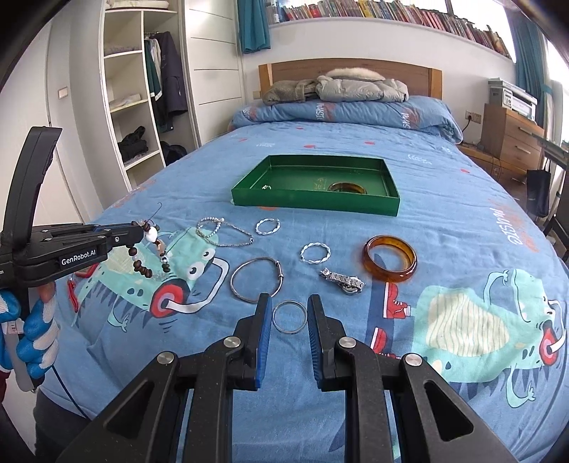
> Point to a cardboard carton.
I can't tell, because I don't see any cardboard carton.
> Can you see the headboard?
Yes.
